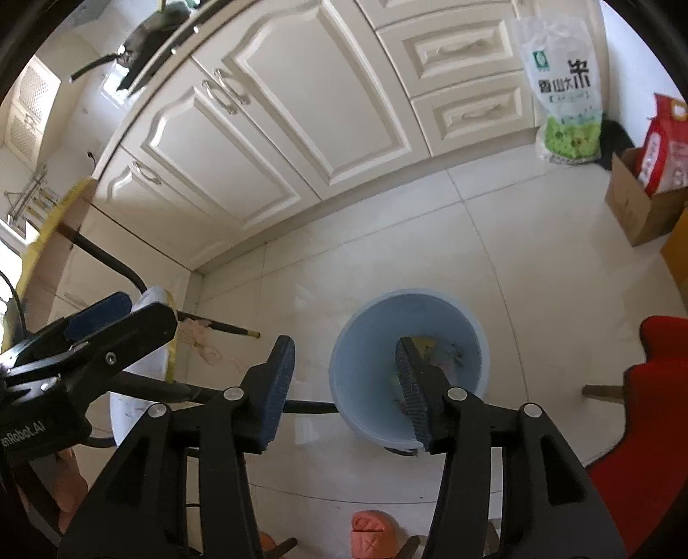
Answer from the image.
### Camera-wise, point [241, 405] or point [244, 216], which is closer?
Point [241, 405]

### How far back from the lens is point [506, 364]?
Approx. 48.2 cm

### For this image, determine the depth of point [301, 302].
Approx. 84.8 cm

